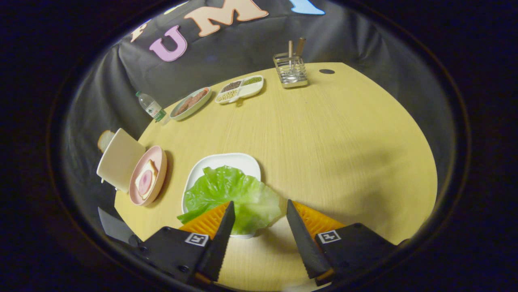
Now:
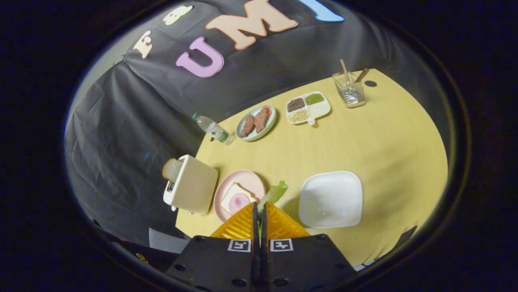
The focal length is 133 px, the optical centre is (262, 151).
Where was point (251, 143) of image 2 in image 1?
[179, 123]
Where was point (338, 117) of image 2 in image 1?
[268, 97]
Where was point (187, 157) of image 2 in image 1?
[118, 131]
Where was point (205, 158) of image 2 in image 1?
[144, 138]
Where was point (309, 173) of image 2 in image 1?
[208, 153]
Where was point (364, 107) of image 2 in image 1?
[305, 89]
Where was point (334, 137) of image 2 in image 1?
[252, 116]
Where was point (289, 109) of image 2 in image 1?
[222, 90]
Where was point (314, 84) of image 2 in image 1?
[265, 70]
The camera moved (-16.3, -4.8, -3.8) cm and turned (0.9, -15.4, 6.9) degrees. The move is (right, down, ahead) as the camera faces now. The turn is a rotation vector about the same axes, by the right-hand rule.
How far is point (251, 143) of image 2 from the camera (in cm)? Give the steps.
In image 1: (179, 123)
Lens distortion: too large to triangulate
Depth ~ 54.3 cm
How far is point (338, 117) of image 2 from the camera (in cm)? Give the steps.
In image 1: (268, 97)
Lens distortion: too large to triangulate
Depth ~ 37.6 cm
